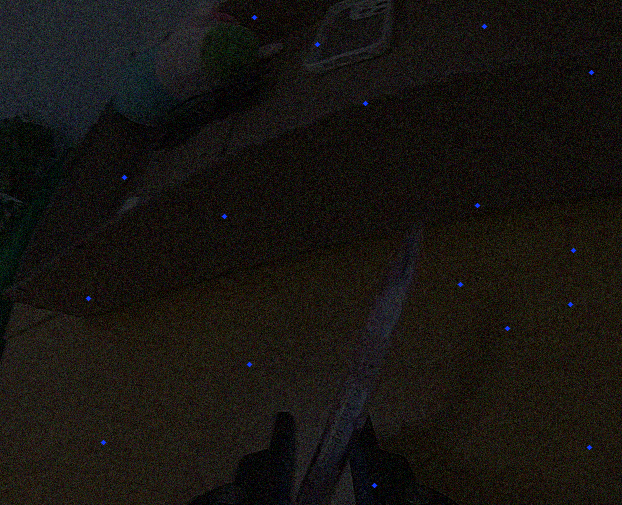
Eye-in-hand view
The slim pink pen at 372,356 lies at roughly 4.0 inches from the camera.
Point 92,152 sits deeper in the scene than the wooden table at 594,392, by 10.5 inches.
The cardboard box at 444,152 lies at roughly 4.8 inches from the camera.
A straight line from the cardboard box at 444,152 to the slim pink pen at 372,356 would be 2.9 inches long.
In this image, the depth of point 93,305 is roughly 10.4 inches.
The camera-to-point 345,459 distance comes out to 3.7 inches.
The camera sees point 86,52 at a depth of 32.1 inches.
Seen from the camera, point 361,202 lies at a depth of 5.9 inches.
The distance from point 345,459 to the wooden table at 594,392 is 3.6 inches.
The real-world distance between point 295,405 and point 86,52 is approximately 45.0 inches.
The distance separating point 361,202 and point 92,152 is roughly 14.0 inches.
